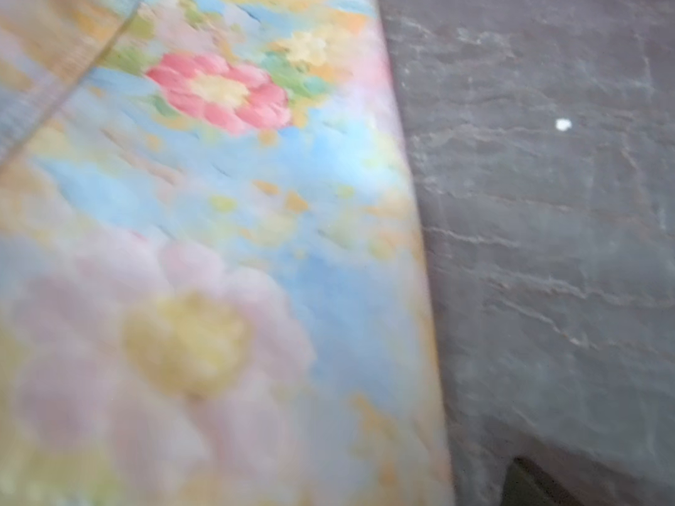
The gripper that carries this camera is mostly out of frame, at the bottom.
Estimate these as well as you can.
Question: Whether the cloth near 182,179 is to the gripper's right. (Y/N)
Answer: N.

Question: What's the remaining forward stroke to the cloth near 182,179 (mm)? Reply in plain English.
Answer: In the gripper's forward direction, the gap from the tips to the cloth near 182,179 measures 63 mm.

